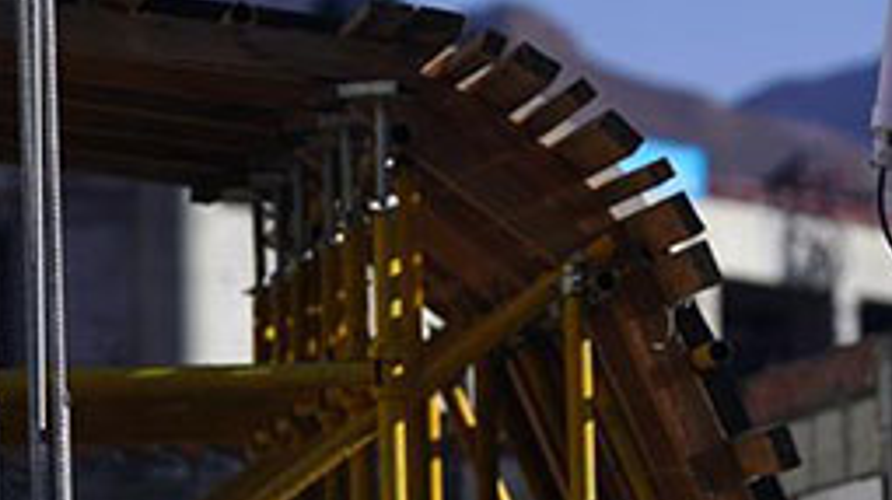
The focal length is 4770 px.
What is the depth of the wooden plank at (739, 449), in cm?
1756.2
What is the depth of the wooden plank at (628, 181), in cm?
1740.6
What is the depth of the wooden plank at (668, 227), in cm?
1751.6
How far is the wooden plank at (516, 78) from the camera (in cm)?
1721.9
